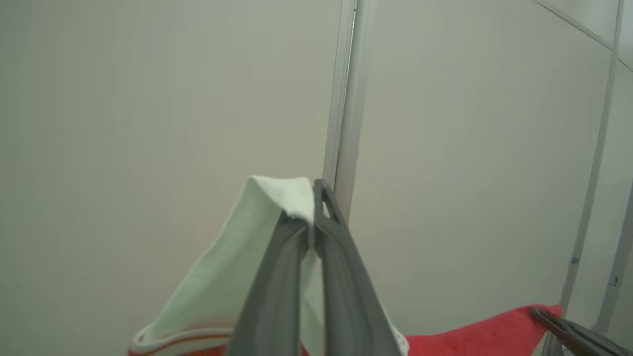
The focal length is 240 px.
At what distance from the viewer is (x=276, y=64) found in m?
0.394

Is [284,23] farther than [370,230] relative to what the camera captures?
No

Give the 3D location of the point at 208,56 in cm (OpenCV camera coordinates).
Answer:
(-16.2, -16.6, 35.5)

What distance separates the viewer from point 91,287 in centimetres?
33.6

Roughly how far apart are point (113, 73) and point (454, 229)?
74.5 centimetres

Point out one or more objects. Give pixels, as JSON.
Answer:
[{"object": "garment", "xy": [232, 282]}]

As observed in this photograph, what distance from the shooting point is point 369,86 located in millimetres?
461

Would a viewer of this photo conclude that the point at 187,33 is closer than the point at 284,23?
Yes

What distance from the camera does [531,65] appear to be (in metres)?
0.582

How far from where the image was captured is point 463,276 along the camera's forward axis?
2.148 ft

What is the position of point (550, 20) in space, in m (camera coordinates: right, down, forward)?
(0.579, -0.368, 0.574)

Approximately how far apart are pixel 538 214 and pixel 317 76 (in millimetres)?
751

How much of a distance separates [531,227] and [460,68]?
52.0 centimetres

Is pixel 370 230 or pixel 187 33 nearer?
pixel 187 33

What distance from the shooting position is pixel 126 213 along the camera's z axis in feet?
1.124

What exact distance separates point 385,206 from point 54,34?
59.2cm

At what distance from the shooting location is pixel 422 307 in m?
0.610

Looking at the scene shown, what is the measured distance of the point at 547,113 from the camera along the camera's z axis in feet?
2.049
